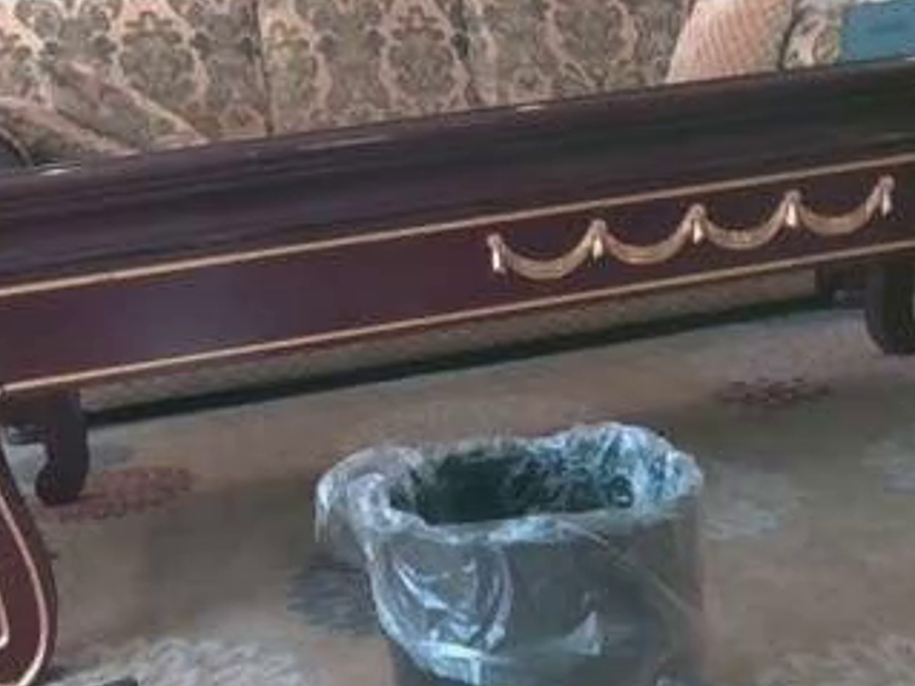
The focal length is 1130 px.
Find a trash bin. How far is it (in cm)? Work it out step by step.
Position in the image: (520, 575)
Endpoints: (374, 608), (701, 608)
Size in the image = 701 − 374 = 327 px
True size ≈ 20.6 cm
Depth = focal length × true size ÷ size in the image = 1130 × 20.6 ÷ 327 = 71.2 cm
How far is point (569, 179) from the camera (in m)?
1.142
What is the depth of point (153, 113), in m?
2.397
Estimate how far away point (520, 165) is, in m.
1.125
